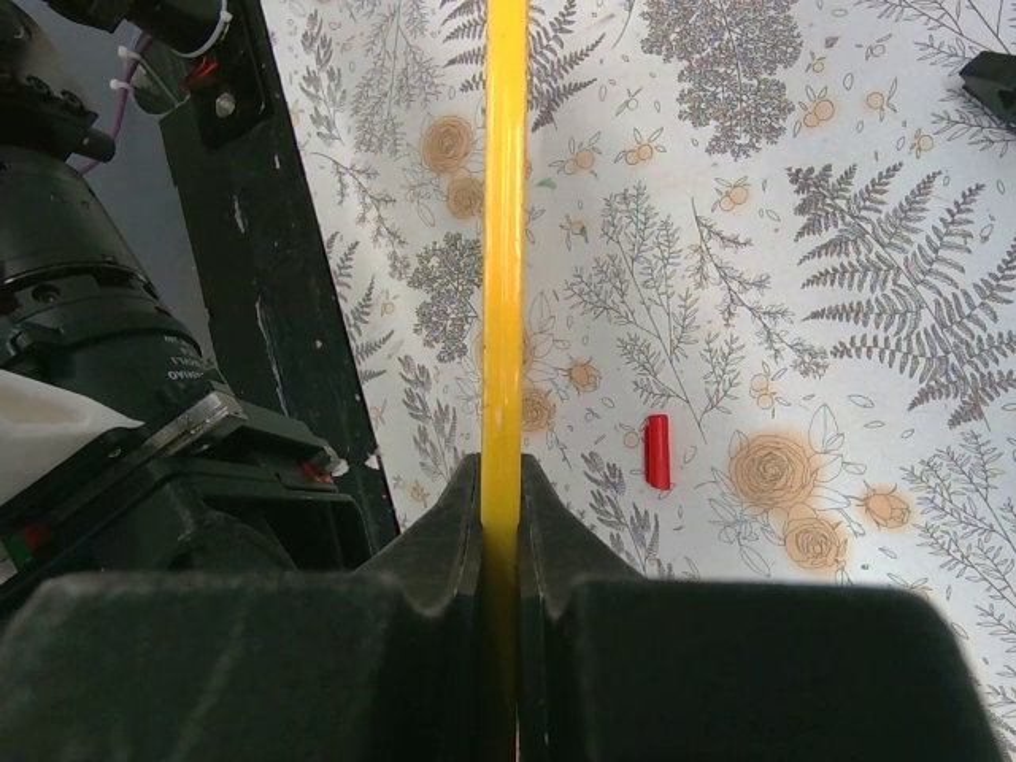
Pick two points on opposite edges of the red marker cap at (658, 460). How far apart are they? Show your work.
True size ≈ 4.1 cm
Edge pixels: (658, 415), (658, 488)
Size in pixels = 488 - 415 = 73 px
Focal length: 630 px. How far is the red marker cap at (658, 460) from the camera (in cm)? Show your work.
Depth = focal length · true size / size in pixels = 630 · 4.1 / 73 = 35.4 cm
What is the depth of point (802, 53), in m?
0.335
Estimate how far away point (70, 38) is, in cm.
57.9
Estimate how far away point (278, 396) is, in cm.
46.4
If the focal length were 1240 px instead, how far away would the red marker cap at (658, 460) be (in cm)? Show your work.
Depth = focal length · true size / size in pixels = 1240 · 4.1 / 73 = 69.6 cm
